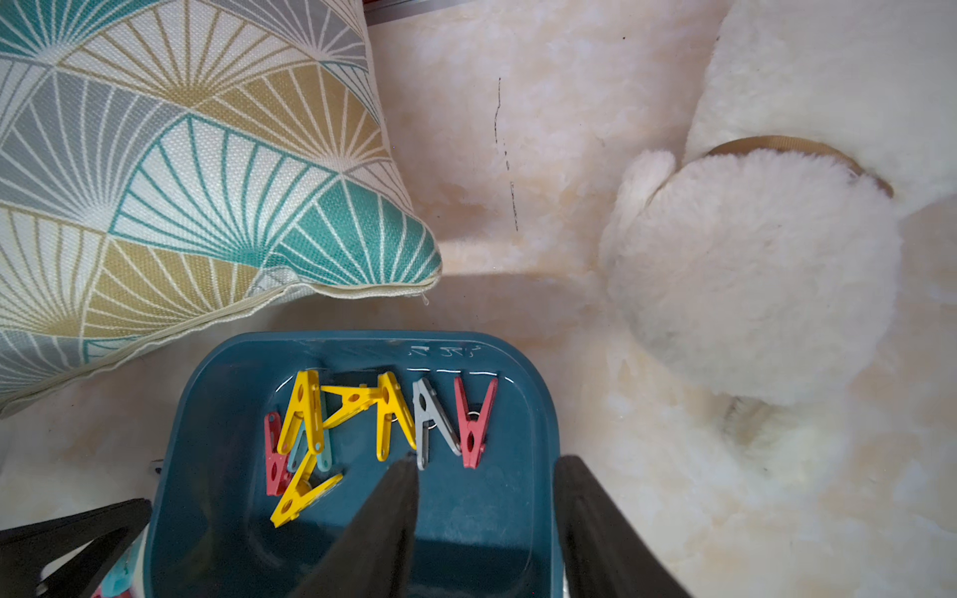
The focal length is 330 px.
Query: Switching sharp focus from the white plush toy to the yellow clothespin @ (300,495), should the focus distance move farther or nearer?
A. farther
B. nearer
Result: A. farther
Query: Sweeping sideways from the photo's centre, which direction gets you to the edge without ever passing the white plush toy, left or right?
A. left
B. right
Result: A. left
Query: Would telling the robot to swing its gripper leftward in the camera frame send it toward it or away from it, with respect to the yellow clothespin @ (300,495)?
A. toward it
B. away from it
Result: A. toward it
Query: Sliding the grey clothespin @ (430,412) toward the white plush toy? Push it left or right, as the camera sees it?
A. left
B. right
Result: B. right
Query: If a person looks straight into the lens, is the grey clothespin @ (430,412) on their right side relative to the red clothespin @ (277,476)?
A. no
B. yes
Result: A. no
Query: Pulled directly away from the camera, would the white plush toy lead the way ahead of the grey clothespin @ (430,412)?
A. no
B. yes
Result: A. no
